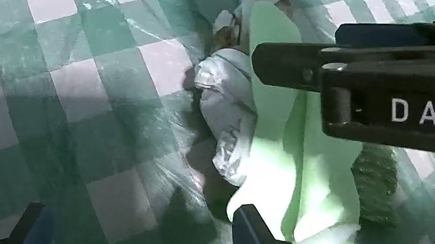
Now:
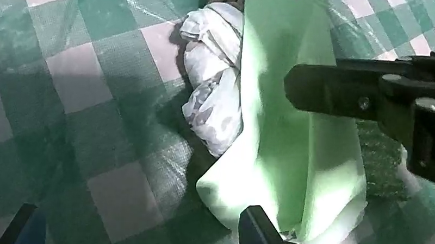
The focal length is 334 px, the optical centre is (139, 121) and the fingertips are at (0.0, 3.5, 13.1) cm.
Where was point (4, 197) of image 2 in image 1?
[9, 197]
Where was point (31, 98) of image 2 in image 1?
[36, 107]
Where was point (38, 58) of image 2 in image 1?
[43, 70]
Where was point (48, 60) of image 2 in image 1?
[52, 73]
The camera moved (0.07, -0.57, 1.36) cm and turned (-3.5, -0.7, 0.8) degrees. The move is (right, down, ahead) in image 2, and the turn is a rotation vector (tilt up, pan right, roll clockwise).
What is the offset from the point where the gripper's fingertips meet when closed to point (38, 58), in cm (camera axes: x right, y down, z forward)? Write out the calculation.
In image 1: (43, 70)
Lens distortion: small
With the camera's turn undone = (43, 70) rotated by (3.5, 0.7, -0.8) degrees = (46, 50)
Disparity in x = 46 − 38 = 8 px, too small to triangulate
Depth by eye ≈ 17.1 cm
Right of the camera ≈ -5.4 cm
Down from the camera ≈ -3.4 cm
Offset = (right, down, depth) − fingertips = (-5.4, -3.4, 17.1) − (0.0, 3.5, 13.1) = (-5.4, -6.9, 4.0) cm
Is that point where the fingertips would close? no
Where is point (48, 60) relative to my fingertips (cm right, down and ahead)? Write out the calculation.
In image 1: (52, 73)
Lens distortion: small
With the camera's turn undone = (52, 73) rotated by (3.5, 0.7, -0.8) degrees = (55, 53)
Disparity in x = 55 − 48 = 7 px, too small to triangulate
Depth by eye ≈ 17.2 cm
Right of the camera ≈ -4.9 cm
Down from the camera ≈ -3.3 cm
Offset = (right, down, depth) − fingertips = (-4.9, -3.3, 17.2) − (0.0, 3.5, 13.1) = (-4.9, -6.8, 4.1) cm
Is that point where the fingertips would close? no
